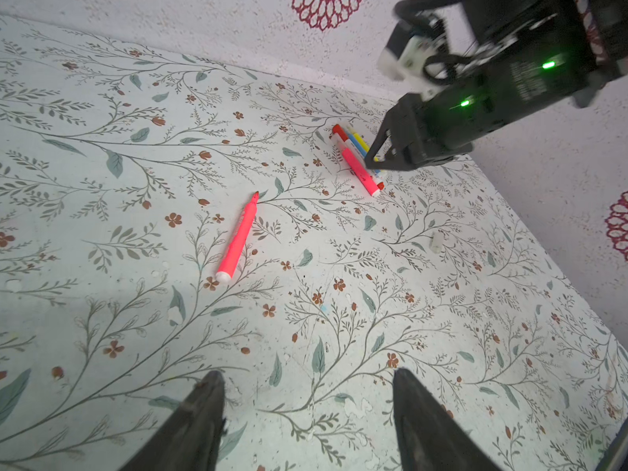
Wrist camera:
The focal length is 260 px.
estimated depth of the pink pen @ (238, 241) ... 280 millimeters
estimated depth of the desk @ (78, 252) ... 230 millimeters
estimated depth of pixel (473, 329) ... 368 millimeters
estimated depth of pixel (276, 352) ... 251 millimeters
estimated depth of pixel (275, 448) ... 213 millimeters
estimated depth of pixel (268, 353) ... 248 millimeters
